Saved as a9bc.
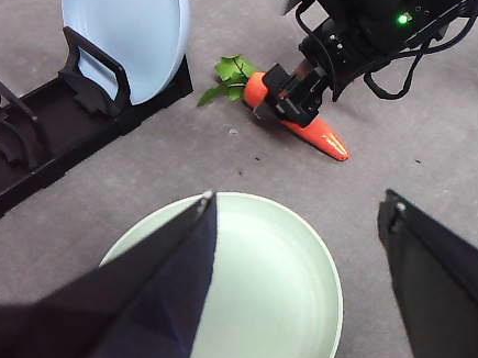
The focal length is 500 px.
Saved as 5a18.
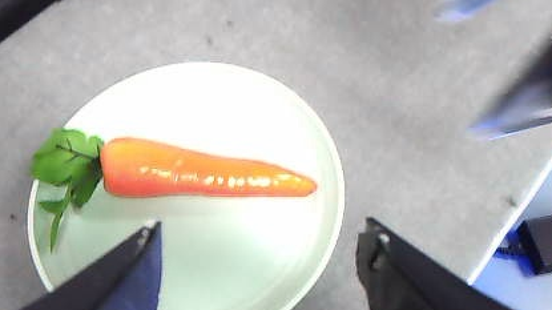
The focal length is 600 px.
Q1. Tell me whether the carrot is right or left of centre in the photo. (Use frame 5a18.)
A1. Left.

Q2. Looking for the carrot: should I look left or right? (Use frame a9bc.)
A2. Right.

